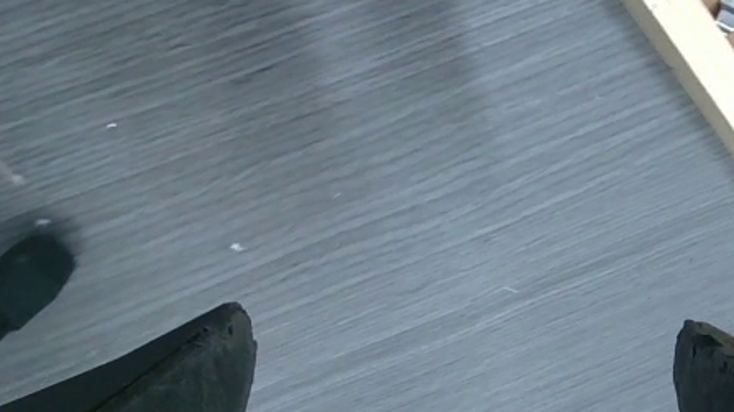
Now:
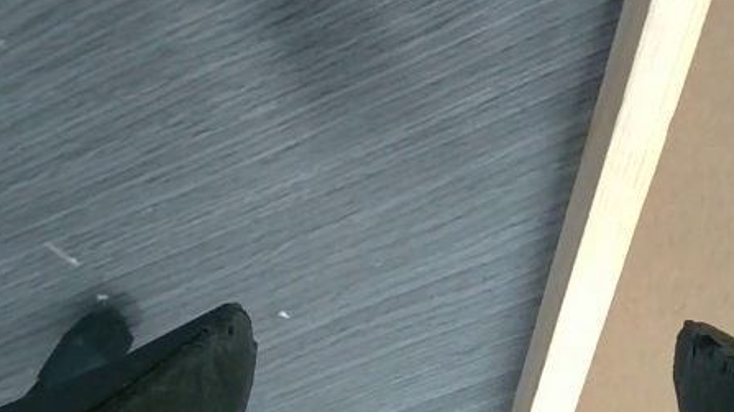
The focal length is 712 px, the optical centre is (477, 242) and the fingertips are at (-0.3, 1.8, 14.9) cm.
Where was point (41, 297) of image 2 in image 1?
out of view
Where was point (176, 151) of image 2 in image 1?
[148, 64]
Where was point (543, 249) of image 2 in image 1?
[488, 186]
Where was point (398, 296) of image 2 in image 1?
[351, 230]
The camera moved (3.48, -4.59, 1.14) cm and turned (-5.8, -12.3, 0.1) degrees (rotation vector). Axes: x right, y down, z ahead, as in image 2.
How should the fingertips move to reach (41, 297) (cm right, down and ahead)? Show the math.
Match in image 1: out of view, so can't triangulate
Estimated depth ≈ 22.0 cm
Right of the camera = (x - centre x) × depth / focal length = (41 - 477) × 22.0 / 712 = -13.5 cm
Down from the camera = (y - centre y) × depth / focal length = (297 - 242) × 22.0 / 712 = 1.7 cm
Offset = (right, down, depth) - fingertips = (-13.5, 1.7, 22.0) - (-0.3, 1.8, 14.9) = (-13.2, -0.1, 7.1) cm
If I closed now, would that point be between the fingertips? no
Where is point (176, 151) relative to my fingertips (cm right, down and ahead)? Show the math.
Match in image 1: (148, 64)
Lens distortion: small
Corrected for the turn = (148, 64) rotated by (5.8, 12.3, -0.1) degrees = (312, 1)
Disparity in y = 1 - 151 = -150 px
Pixels from centre = 1 - 242 = -241 px
Depth = (focal length × move down - pixels from centre × move ahead) / disparity = (712 × (-4.59) - (-241) × 1.14) / (-150) = (-3268.08 - (-274.74)) / (-150) = -2993.34 / (-150) = 20.0 cm
Right of the camera = (x - centre x) × depth / focal length = (176 - 477) × 20.0 / 712 = -8.5 cm
Down from the camera = (y - centre y) × depth / focal length = (151 - 242) × 20.0 / 712 = -2.6 cm
Offset = (right, down, depth) - fingertips = (-8.5, -2.6, 20.0) - (-0.3, 1.8, 14.9) = (-8.2, -4.4, 5.1) cm
If I closed now, would that point be between the fingertips? no
